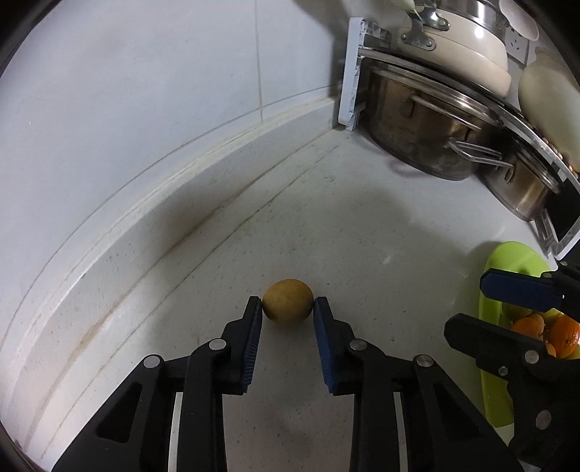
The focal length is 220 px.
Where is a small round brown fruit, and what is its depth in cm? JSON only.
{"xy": [286, 302], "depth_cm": 11.1}
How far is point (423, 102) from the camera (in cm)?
15.7
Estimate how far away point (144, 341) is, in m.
0.11
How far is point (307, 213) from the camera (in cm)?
18.1
